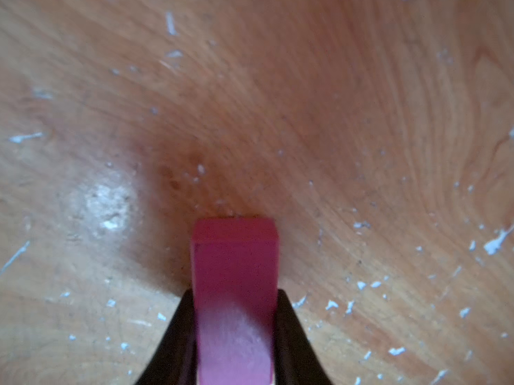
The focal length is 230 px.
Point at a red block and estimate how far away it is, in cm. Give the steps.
Pixel: (234, 245)
Endpoints: (194, 301), (276, 301)
Size in pixels = 276 - 194 = 82 px
Physical size ≈ 2.8 cm
Depth = focal length * physical size / size in pixels = 230 * 2.8 / 82 = 7.9 cm
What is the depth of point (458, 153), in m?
0.098
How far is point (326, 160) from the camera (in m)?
0.088
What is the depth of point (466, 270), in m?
0.123
